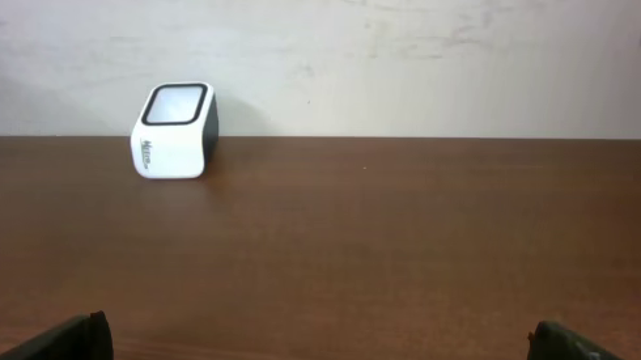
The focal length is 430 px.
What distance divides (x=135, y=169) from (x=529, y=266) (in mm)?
477

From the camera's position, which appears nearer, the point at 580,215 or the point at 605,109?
the point at 580,215

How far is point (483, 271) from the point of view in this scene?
36.5 cm

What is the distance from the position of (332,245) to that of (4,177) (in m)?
0.47

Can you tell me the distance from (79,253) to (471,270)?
14.42 inches

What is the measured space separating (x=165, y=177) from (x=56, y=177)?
0.507 feet

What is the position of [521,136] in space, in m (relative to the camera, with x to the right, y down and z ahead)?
(0.284, -0.061, 0.608)

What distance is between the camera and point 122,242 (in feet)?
1.37

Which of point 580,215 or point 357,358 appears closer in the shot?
point 357,358

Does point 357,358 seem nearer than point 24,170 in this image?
Yes

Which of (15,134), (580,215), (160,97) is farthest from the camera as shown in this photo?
(15,134)

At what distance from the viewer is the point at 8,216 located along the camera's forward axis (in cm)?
46.6

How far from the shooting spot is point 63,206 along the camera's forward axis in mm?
482

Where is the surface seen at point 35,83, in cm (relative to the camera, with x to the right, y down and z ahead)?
(-44.0, -15.0, 64.1)

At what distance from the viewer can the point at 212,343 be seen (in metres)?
0.30

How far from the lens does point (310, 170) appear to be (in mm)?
539

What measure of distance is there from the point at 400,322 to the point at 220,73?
43.8 cm

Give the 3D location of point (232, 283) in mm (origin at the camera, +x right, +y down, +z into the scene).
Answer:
(-76, 88, 359)

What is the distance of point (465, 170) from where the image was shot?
0.53 metres

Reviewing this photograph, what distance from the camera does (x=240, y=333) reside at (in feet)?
1.02

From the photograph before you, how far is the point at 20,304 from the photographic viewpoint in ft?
1.12

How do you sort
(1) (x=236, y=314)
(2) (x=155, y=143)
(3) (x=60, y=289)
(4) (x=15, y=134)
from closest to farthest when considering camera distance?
(1) (x=236, y=314) < (3) (x=60, y=289) < (2) (x=155, y=143) < (4) (x=15, y=134)

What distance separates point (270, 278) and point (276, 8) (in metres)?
0.36
